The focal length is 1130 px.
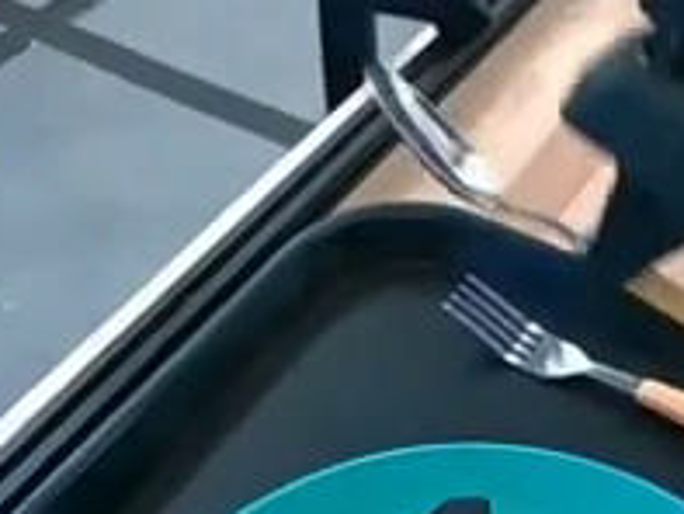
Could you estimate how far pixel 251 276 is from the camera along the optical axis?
0.521 meters

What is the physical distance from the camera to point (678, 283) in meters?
0.515

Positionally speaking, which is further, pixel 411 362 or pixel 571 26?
pixel 571 26

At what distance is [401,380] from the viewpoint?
0.484 m

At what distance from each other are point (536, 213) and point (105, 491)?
0.777 feet

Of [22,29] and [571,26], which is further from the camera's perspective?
[22,29]

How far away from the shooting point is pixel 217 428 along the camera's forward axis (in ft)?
1.551

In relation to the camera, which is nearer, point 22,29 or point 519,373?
point 519,373

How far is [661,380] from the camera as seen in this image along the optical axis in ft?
1.552

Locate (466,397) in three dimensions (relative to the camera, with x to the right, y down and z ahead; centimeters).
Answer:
(5.3, 5.9, 47.4)

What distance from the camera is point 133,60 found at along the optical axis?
2.120m

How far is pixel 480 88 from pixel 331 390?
22.2 centimetres

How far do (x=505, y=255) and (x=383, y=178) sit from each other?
0.087 m

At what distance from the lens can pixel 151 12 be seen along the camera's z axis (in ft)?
7.297

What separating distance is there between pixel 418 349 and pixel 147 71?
1683mm

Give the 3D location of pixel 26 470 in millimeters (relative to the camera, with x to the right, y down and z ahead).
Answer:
(-115, 81, 445)

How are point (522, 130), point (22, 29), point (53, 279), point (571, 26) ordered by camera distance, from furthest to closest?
point (22, 29), point (53, 279), point (571, 26), point (522, 130)

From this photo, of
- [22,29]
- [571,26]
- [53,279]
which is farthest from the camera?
[22,29]

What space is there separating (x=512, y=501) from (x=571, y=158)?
227 millimetres

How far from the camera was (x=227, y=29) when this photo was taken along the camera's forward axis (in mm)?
2176

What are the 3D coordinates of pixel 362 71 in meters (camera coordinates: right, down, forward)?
(0.015, -0.108, 0.684)

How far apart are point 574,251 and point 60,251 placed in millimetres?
1384

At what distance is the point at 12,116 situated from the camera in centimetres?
202.5
